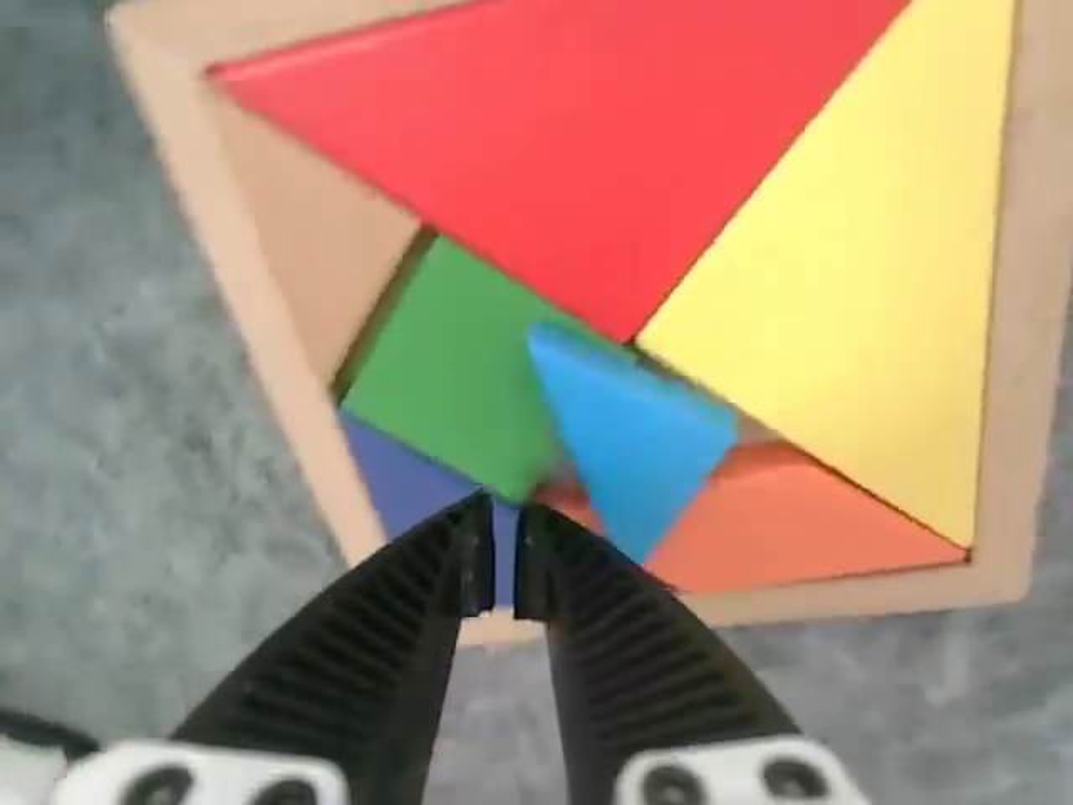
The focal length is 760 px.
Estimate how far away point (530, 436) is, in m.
0.128
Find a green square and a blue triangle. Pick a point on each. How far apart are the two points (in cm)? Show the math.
Green square: at (445, 378), depth ≈ 12.4 cm
Blue triangle: at (629, 443), depth ≈ 12.2 cm
Difference in the image plane ≈ 3.2 cm
Depth difference = 12.4 - 12.2 = 0.2 cm
Straight-line distance = sqrt(difference in the image plane^2 + depth difference^2) = sqrt(3.2^2 + 0.2^2) = 3.2 cm
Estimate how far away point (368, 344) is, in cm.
12.3
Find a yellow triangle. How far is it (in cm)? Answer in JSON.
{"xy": [855, 321], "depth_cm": 11.3}
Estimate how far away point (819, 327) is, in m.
0.114
